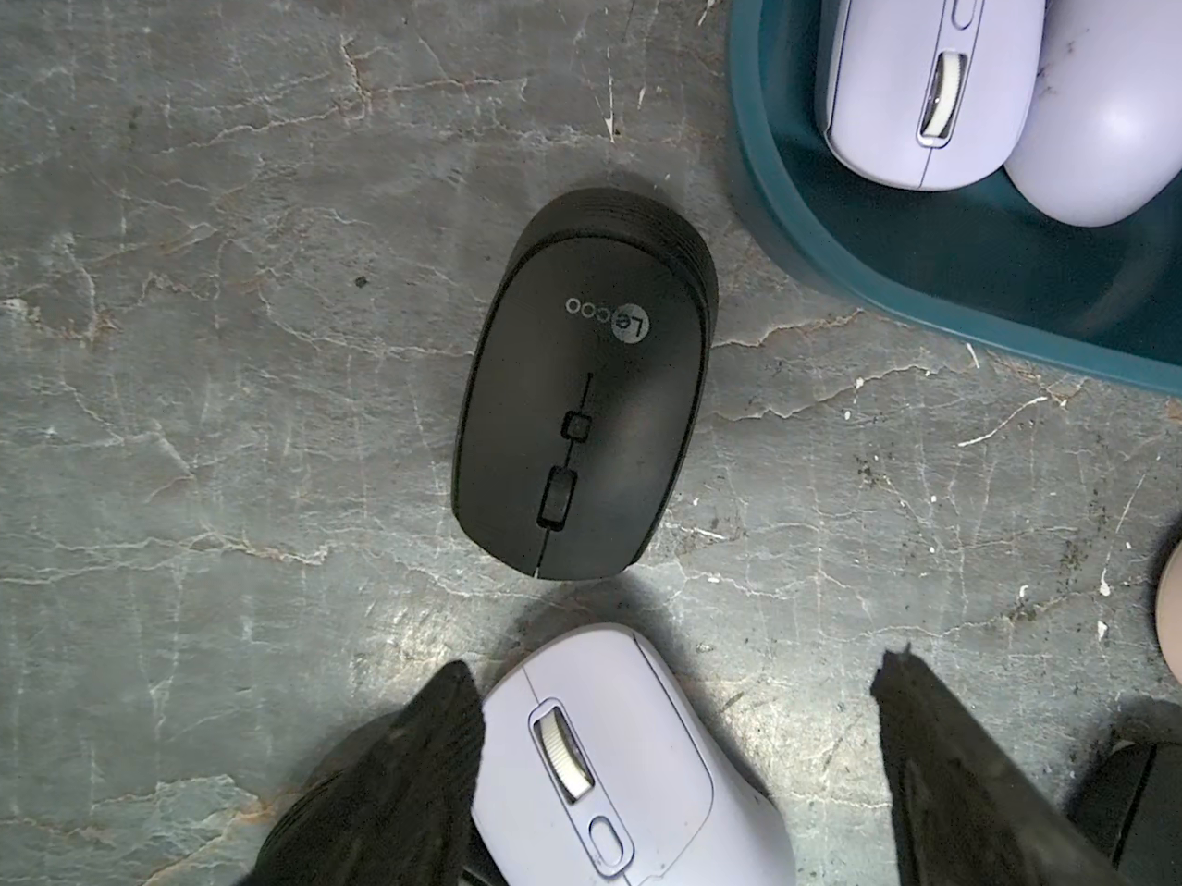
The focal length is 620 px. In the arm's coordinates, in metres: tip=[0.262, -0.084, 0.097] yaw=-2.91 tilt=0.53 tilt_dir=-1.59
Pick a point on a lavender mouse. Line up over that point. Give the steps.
Lavender mouse: at (621, 784)
Going straight down, the gripper lands at: (640, 552)
Error right in the picture ≈ -0.007 m
Error up in the picture ≈ -0.044 m
Picture right, in the arm's axes = (cos(yaw), sin(yaw)) = (cos(-2.91), sin(-2.91)) = (-0.973, -0.230)
Picture up, in the arm's axes = (-sin(yaw), cos(yaw)) = (0.230, -0.973)
Move = error right * picture right + error up * picture up = -0.007 * (-0.973, -0.230) + (-0.044) * (0.230, -0.973) = (-0.003, 0.044) m
Target = tip + move = (0.262, -0.084) + (-0.003, 0.044) = (0.259, -0.040) m
Distance to move = sqrt((-0.003)^2 + 0.044^2) = 0.044 m
Lined up to begin with (within 0.02 m)? 0.044 >= 0.02, so no
